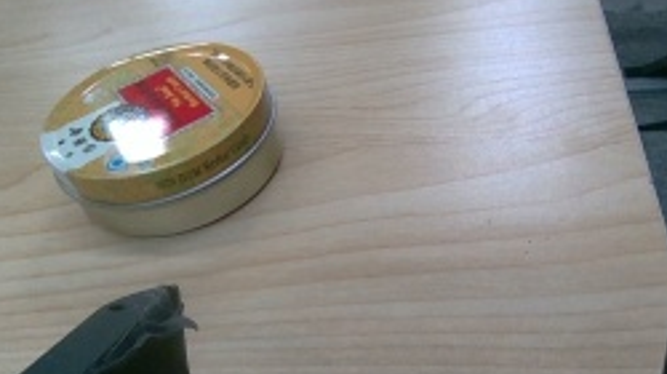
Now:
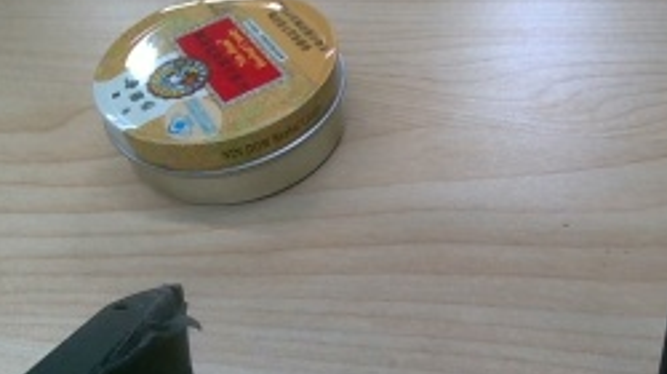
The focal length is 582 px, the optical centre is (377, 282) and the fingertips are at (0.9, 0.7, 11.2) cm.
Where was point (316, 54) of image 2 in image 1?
[244, 91]
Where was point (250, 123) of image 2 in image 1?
[181, 154]
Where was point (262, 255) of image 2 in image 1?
[204, 276]
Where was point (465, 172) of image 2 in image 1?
[395, 184]
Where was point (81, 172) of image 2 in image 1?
[36, 220]
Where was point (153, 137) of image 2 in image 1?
[92, 175]
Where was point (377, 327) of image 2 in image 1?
[312, 331]
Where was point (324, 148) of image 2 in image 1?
[260, 175]
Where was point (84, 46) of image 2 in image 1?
[42, 112]
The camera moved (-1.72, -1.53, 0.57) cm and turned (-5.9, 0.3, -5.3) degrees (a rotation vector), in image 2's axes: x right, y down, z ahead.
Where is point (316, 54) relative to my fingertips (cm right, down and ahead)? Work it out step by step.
In image 1: (244, 91)
Lens distortion: small
Corrected for the turn = (244, 91) rotated by (5.9, -0.3, 5.3) degrees = (257, 9)
Disparity in x = 257 - 316 = -59 px
Pixels from centre = 257 - 377 = -120 px
Depth = (focal length * move right - pixels from centre * move ahead) / disparity = (582 * (-1.72) - (-120) * 0.57) / (-59) = (-1001.04 - (-68.4)) / (-59) = -932.64 / (-59) = 15.8 cm
Right of the camera = (x - centre x) * depth / focal length = (316 - 377) * 15.8 / 582 = -1.7 cm
Down from the camera = (y - centre y) * depth / focal length = (54 - 282) * 15.8 / 582 = -6.2 cm
Offset = (right, down, depth) - fingertips = (-1.7, -6.2, 15.8) - (0.9, 0.7, 11.2) = (-2.6, -6.9, 4.6) cm
Between the fingers? no
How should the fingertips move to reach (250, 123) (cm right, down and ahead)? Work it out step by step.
In image 1: (181, 154)
Lens distortion: small
Corrected for the turn = (181, 154) rotated by (5.9, -0.3, 5.3) degrees = (187, 71)
Disparity in x = 187 - 250 = -63 px
Pixels from centre = 187 - 377 = -190 px
Depth = (focal length * move right - pixels from centre * move ahead) / disparity = (582 * (-1.72) - (-190) * 0.57) / (-63) = (-1001.04 - (-108.3)) / (-63) = -892.74 / (-63) = 14.2 cm
Right of the camera = (x - centre x) * depth / focal length = (250 - 377) * 14.2 / 582 = -3.1 cm
Down from the camera = (y - centre y) * depth / focal length = (123 - 282) * 14.2 / 582 = -3.9 cm
Offset = (right, down, depth) - fingertips = (-3.1, -3.9, 14.2) - (0.9, 0.7, 11.2) = (-4.0, -4.6, 3.0) cm
Between the fingers? no
